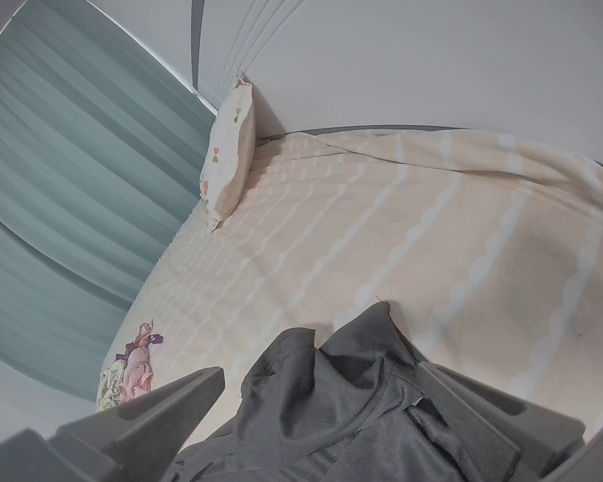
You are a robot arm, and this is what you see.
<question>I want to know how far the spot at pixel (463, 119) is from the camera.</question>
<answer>Approx. 190mm.</answer>
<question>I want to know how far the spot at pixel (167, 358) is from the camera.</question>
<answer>Approx. 402mm.</answer>
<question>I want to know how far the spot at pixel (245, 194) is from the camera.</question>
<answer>Approx. 616mm.</answer>
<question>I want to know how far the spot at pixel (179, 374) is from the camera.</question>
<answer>Approx. 336mm.</answer>
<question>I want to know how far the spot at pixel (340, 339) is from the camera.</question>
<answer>Approx. 171mm.</answer>
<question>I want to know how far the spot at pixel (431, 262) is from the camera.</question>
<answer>Approx. 173mm.</answer>
